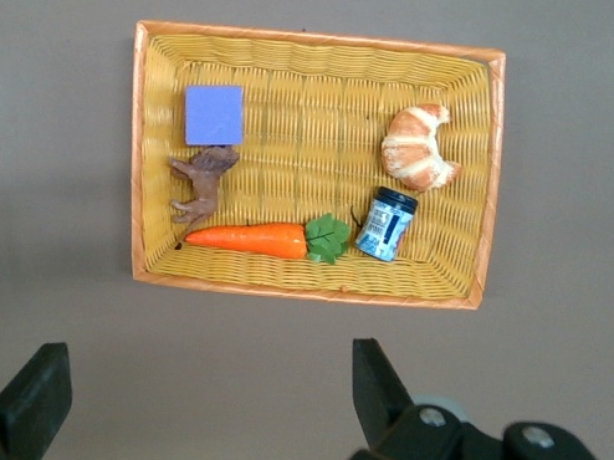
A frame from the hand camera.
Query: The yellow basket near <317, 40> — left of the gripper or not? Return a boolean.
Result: False
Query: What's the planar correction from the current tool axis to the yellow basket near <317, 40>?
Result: 0.089 metres to the right, then 0.156 metres up.
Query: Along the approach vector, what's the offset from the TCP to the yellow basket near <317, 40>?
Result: About 0.354 metres.
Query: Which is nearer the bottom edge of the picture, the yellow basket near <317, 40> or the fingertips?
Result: The fingertips.
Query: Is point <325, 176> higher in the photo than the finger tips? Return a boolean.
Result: True.
